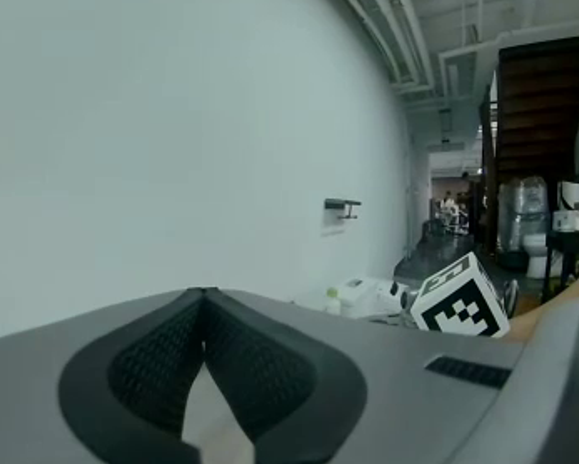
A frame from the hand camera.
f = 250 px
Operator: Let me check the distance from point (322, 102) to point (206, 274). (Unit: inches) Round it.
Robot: 40 in.
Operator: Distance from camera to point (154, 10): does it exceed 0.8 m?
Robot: No.
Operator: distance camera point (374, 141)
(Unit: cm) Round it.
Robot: 203 cm.
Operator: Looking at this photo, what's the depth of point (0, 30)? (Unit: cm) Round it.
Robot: 16 cm.
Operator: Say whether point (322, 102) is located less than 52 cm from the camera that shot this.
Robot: No.
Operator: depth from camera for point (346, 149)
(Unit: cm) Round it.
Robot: 150 cm.
